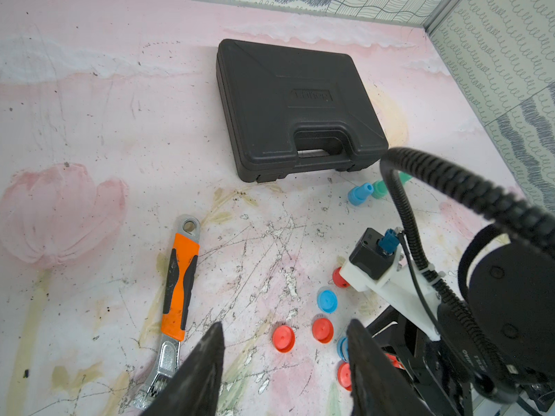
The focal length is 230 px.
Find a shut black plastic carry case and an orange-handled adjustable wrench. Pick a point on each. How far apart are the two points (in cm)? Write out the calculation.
Shut black plastic carry case: at (297, 104), depth ≈ 32.1 cm
Orange-handled adjustable wrench: at (177, 288), depth ≈ 24.5 cm
Gap in the image plane ≈ 24.7 cm
Depth gap = 32.1 − 24.5 = 7.6 cm
Total distance = √(gap in the image plane² + depth gap²) = √(24.7² + 7.6²) = 25.8 cm
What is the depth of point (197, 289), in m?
0.26
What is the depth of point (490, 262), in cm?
13.2
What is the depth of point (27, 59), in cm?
28.6
